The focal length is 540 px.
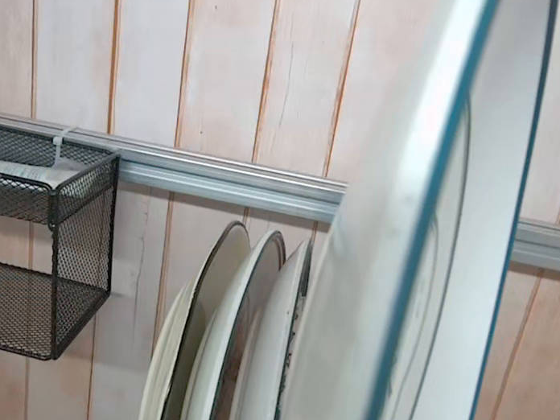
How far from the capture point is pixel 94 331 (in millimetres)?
574

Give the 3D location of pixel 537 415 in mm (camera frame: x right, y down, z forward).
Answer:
(260, 196, 554)

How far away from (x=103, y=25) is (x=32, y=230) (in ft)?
0.680

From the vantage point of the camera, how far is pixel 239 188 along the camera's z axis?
1.544 ft

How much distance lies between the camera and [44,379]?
594 mm

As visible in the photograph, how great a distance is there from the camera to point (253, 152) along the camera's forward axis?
1.663ft

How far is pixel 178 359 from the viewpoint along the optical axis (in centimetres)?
25.3

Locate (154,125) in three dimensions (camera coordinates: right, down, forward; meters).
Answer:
(-0.120, -0.073, 0.507)

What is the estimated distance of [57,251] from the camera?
373mm

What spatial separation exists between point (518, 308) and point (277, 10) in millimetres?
345

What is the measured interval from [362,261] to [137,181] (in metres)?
0.426

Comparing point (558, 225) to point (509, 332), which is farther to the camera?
point (509, 332)

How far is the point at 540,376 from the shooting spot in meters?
0.542

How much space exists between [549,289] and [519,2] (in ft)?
1.461

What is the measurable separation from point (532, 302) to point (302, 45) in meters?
0.313

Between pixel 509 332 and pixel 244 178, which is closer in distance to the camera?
pixel 244 178

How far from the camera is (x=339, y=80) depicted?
0.482 metres

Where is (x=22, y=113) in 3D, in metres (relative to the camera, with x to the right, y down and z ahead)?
(-0.247, -0.085, 0.513)

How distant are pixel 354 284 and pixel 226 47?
17.32 inches

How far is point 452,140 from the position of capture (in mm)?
71
